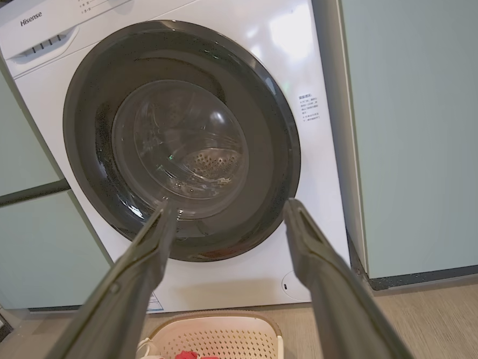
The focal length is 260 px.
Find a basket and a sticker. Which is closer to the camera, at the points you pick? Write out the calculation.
Basket: pixel (226, 333), depth ≈ 56.6 cm
Sticker: pixel (308, 101), depth ≈ 46.0 cm
Depths: 46.0 < 56.6
Closer: sticker
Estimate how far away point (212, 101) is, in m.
0.486
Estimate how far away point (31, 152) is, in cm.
60.5
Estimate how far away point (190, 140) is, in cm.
54.6
